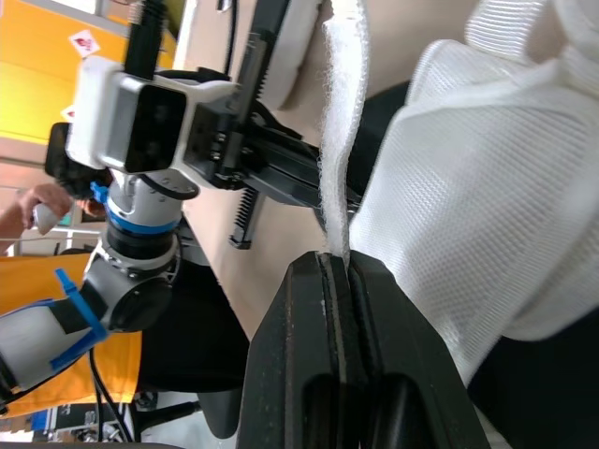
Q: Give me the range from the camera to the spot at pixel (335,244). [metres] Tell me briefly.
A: The range from the camera to the spot at pixel (335,244) is 0.085m.
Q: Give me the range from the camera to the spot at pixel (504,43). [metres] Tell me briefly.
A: The range from the camera to the spot at pixel (504,43) is 0.148m.
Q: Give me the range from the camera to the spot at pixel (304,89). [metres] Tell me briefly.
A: The range from the camera to the spot at pixel (304,89) is 0.301m.
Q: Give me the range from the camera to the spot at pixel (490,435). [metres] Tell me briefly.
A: The range from the camera to the spot at pixel (490,435) is 0.135m.
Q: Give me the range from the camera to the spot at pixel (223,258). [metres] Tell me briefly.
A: The range from the camera to the spot at pixel (223,258) is 0.418m.
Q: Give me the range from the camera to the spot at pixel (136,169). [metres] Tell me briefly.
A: The range from the camera to the spot at pixel (136,169) is 0.169m.
